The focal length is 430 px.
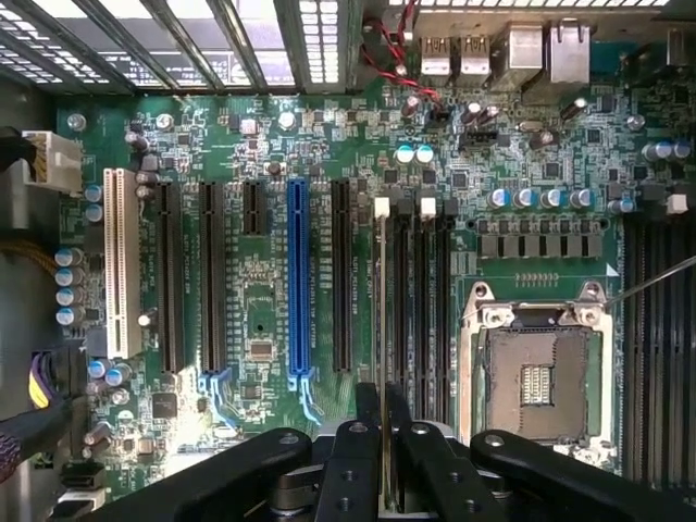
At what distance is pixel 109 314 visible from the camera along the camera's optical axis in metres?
0.190

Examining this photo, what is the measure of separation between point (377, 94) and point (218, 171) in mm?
85

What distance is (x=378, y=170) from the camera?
0.206 m

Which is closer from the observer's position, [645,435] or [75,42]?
[75,42]

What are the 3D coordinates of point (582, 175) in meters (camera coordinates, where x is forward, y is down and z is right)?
(0.208, -0.044, 0.115)

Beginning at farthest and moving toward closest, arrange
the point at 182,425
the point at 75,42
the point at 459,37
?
the point at 182,425 > the point at 459,37 > the point at 75,42

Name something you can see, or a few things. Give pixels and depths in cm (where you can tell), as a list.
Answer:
- open CPU socket [534, 381]: 20.9 cm
- ram [380, 326]

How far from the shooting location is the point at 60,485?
202 millimetres

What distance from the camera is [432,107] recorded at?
0.672 ft

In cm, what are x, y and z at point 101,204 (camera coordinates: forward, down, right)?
(19.7, -2.8, -11.4)

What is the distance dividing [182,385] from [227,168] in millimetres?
108

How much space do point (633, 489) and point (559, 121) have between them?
0.176 metres

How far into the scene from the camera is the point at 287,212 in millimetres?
198

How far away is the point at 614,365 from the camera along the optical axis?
0.692 ft

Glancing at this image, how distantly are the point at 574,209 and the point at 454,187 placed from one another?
6.1cm

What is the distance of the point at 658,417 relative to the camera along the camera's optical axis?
21.1 centimetres

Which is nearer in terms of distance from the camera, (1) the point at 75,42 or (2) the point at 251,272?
(1) the point at 75,42

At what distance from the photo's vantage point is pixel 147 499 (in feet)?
0.250
